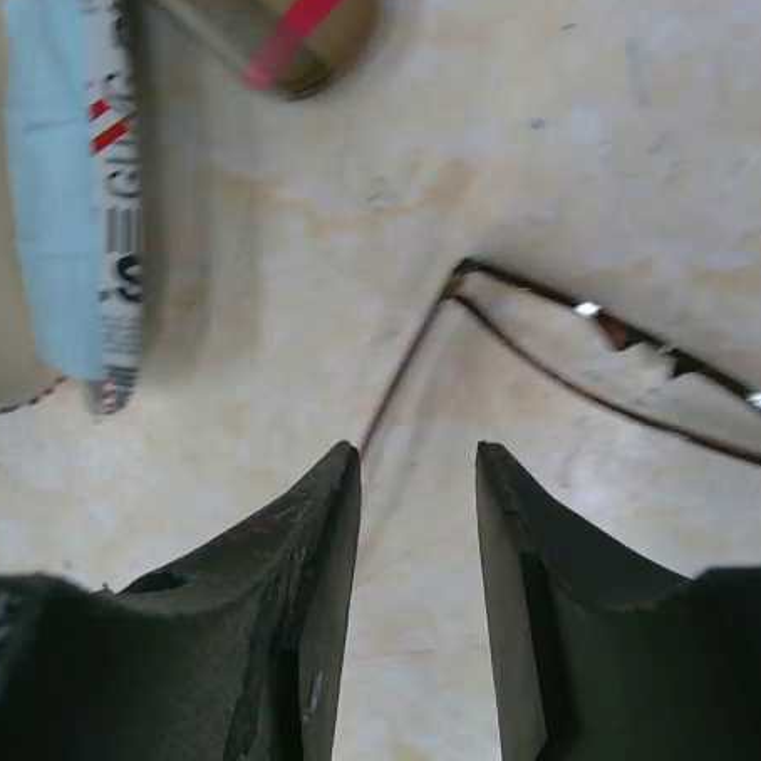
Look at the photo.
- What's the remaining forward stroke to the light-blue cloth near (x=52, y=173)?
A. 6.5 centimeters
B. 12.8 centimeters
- B. 12.8 centimeters
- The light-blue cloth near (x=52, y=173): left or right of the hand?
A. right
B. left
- B. left
